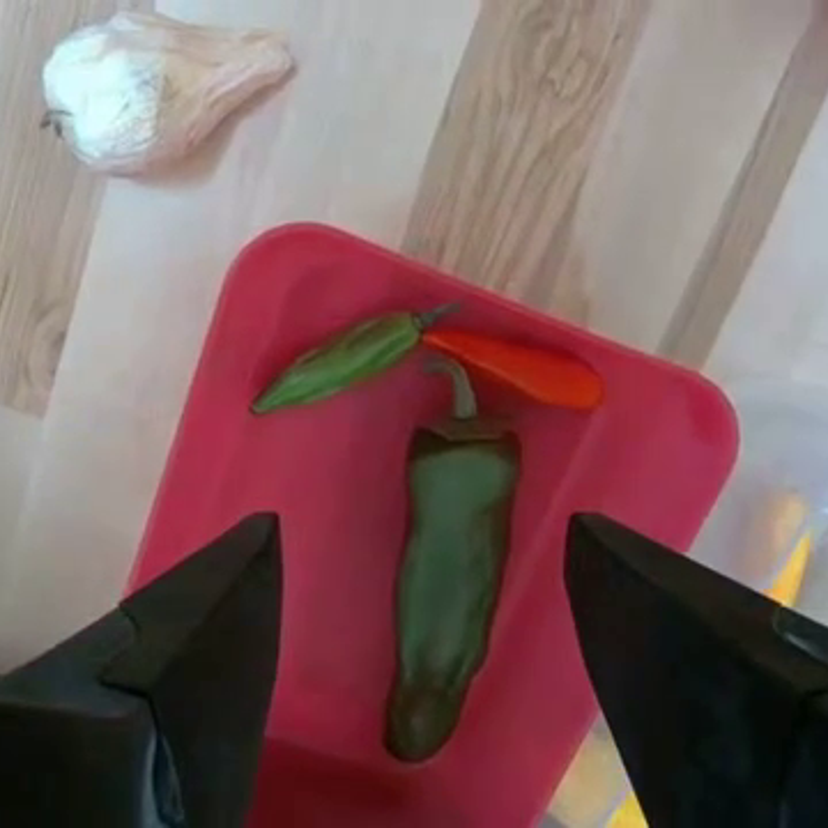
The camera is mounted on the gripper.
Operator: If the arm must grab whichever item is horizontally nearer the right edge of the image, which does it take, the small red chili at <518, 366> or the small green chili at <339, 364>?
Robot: The small red chili.
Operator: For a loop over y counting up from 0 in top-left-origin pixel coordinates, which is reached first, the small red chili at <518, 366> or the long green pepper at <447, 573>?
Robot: The small red chili.
